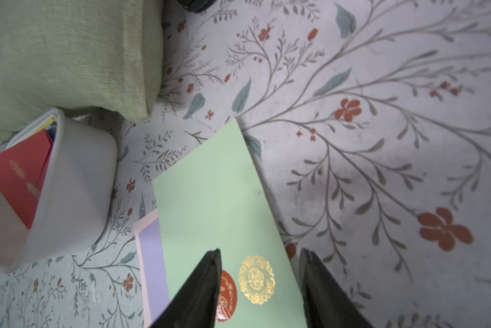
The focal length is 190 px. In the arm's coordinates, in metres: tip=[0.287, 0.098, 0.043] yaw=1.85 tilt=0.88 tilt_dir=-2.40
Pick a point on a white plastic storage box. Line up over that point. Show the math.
White plastic storage box: pixel (71, 214)
Where the gripper would land: (286, 252)
Gap right in the picture ≈ -0.226 m
Gap up in the picture ≈ 0.022 m
Picture right, in the arm's axes = (cos(yaw), sin(yaw)) = (cos(1.85), sin(1.85)) = (-0.276, 0.961)
Picture up, in the arm's axes = (-sin(yaw), cos(yaw)) = (-0.961, -0.276)
Move = gap right × picture right + gap up × picture up = -0.226 × (-0.276, 0.961) + 0.022 × (-0.961, -0.276) = (0.041, -0.223) m
Goal = tip + move = (0.287, 0.098) + (0.041, -0.223) = (0.328, -0.125) m
Distance to move = √(0.041² + (-0.223)²) = 0.227 m
Lined up before the move (within 0.02 m)? 0.227 ≥ 0.02, so no
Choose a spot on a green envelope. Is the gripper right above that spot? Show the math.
Green envelope: pixel (212, 202)
Where the gripper would land: (286, 252)
Gap right in the picture ≈ -0.066 m
Gap up in the picture ≈ 0.031 m
Picture right, in the arm's axes = (cos(yaw), sin(yaw)) = (cos(1.85), sin(1.85)) = (-0.276, 0.961)
Picture up, in the arm's axes = (-sin(yaw), cos(yaw)) = (-0.961, -0.276)
Move = gap right × picture right + gap up × picture up = -0.066 × (-0.276, 0.961) + 0.031 × (-0.961, -0.276) = (-0.012, -0.072) m
Goal = tip + move = (0.287, 0.098) + (-0.012, -0.072) = (0.275, 0.026) m
Distance to move = √((-0.012)² + (-0.072)²) = 0.073 m
Lined up (within 0.02 m)? 0.073 ≥ 0.02, so no
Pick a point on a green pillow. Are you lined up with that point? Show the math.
Green pillow: pixel (77, 43)
Where the gripper would land: (286, 252)
Gap right in the picture ≈ -0.142 m
Gap up in the picture ≈ 0.147 m
Picture right, in the arm's axes = (cos(yaw), sin(yaw)) = (cos(1.85), sin(1.85)) = (-0.276, 0.961)
Picture up, in the arm's axes = (-sin(yaw), cos(yaw)) = (-0.961, -0.276)
Move = gap right × picture right + gap up × picture up = -0.142 × (-0.276, 0.961) + 0.147 × (-0.961, -0.276) = (-0.102, -0.177) m
Goal = tip + move = (0.287, 0.098) + (-0.102, -0.177) = (0.185, -0.079) m
Distance to move = √((-0.102)² + (-0.177)²) = 0.204 m
Lined up (within 0.02 m)? 0.204 ≥ 0.02, so no
